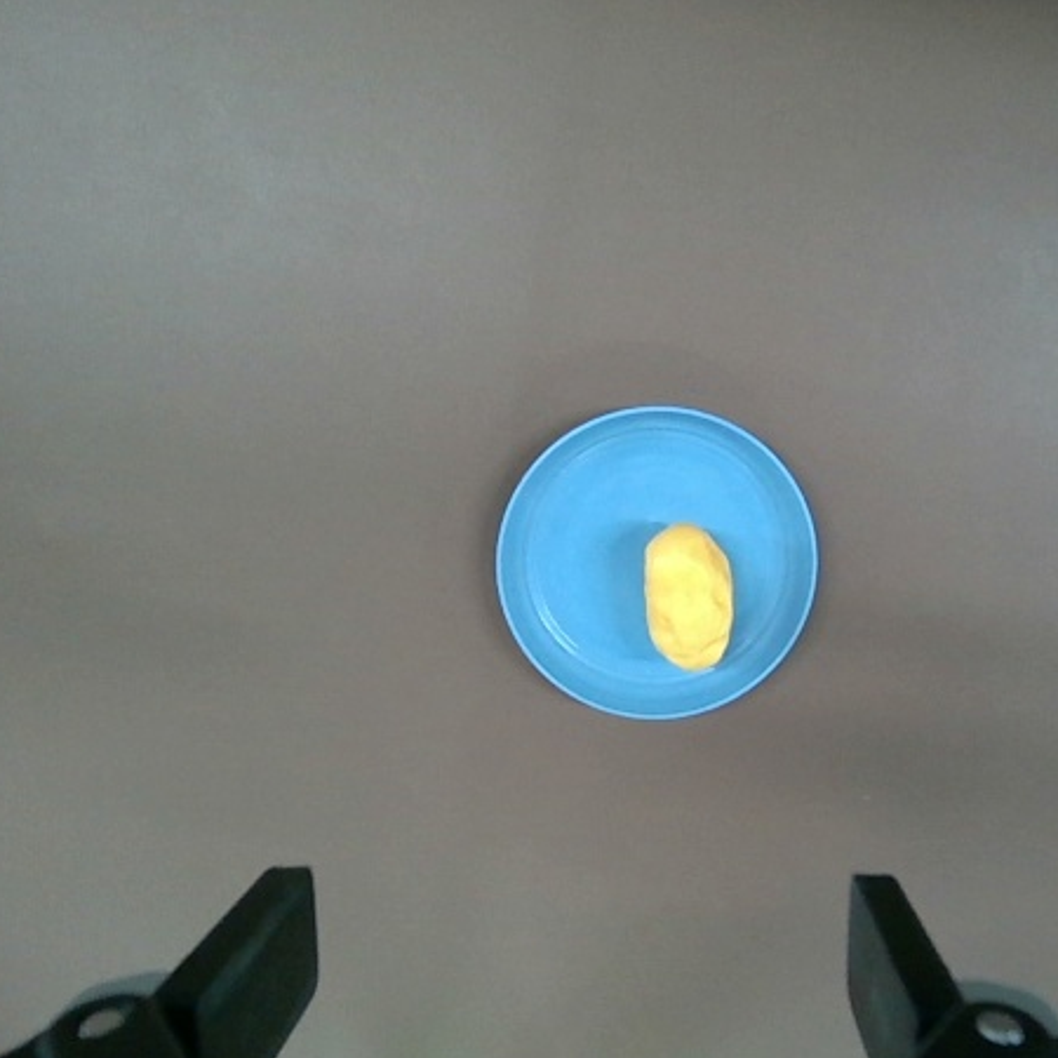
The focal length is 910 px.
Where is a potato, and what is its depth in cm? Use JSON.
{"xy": [685, 600], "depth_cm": 52.9}
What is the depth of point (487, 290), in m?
0.544
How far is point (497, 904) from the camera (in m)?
0.631
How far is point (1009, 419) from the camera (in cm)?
56.8
